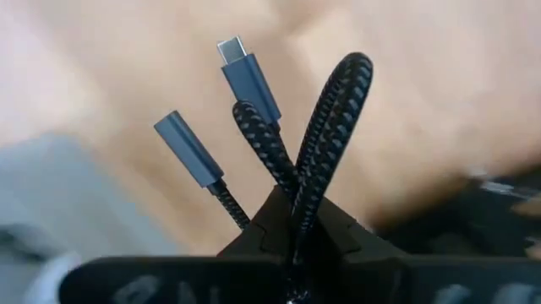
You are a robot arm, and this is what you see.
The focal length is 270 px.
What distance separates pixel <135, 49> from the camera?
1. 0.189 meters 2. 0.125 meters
1
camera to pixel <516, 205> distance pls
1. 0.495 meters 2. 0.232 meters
2
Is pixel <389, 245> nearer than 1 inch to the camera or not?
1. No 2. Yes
1
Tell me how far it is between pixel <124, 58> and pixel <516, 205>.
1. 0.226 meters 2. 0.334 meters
2
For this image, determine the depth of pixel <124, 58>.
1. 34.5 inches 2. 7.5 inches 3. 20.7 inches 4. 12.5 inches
2
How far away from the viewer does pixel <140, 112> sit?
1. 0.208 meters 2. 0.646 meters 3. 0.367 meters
1
